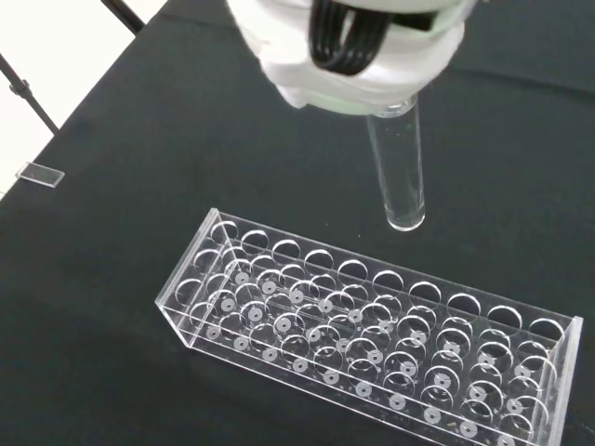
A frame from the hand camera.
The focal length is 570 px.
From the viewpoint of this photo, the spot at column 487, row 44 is 59.4 cm away.
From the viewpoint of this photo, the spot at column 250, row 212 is 49.8 cm away.
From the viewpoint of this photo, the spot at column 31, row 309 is 46.1 cm away.
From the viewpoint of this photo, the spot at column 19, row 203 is 52.8 cm away.
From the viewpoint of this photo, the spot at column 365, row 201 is 49.4 cm away.
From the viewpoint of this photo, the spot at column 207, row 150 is 54.5 cm away.
